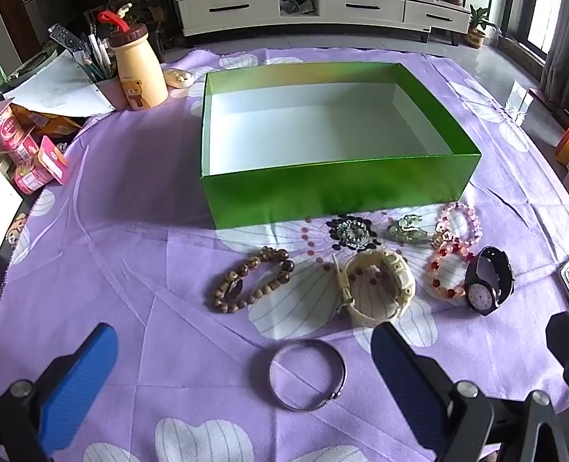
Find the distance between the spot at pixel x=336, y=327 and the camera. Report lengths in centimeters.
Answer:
24.2 centimeters
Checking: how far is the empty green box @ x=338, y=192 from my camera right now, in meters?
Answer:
0.277 meters
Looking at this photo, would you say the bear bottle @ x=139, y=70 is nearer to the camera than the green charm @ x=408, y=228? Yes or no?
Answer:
no
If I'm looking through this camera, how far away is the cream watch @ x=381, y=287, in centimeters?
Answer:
26.3 centimeters
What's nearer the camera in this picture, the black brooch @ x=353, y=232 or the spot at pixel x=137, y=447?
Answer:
the spot at pixel x=137, y=447
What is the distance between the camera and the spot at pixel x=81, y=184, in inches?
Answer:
13.5 inches
